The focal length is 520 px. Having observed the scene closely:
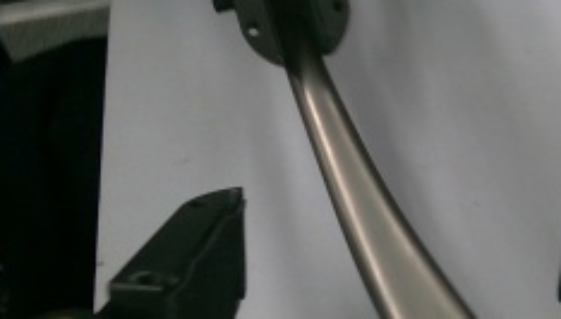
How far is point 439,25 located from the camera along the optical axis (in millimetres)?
210

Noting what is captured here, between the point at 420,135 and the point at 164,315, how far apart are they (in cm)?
13.5

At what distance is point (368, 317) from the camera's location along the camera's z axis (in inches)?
6.11

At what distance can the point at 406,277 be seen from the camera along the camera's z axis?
0.110 metres

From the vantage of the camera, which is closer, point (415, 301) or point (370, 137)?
point (415, 301)

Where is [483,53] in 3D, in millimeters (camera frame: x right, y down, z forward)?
(80, -42, 199)

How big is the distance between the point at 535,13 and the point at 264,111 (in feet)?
0.389

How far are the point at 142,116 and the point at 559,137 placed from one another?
0.156 metres

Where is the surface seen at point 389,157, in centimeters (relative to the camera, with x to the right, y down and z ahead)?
(3.9, -0.1, 18.3)

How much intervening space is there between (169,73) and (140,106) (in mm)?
19

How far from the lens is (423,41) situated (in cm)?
20.7

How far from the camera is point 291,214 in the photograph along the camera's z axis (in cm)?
17.8

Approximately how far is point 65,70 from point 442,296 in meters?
0.268

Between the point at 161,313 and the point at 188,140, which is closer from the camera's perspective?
the point at 161,313

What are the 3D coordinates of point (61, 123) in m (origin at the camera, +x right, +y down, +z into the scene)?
(-0.115, -0.019, 0.295)

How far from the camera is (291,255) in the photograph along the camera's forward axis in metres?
0.170

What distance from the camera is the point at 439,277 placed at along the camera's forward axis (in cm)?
11.0

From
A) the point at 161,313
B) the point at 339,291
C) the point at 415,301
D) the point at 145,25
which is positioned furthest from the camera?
the point at 145,25

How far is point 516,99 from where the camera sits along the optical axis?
0.609 feet

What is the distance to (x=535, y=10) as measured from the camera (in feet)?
0.676

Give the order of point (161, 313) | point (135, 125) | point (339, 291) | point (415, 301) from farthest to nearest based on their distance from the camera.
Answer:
point (135, 125) > point (339, 291) > point (415, 301) > point (161, 313)

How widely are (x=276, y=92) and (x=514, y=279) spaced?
0.363 feet

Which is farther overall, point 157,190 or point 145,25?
point 145,25
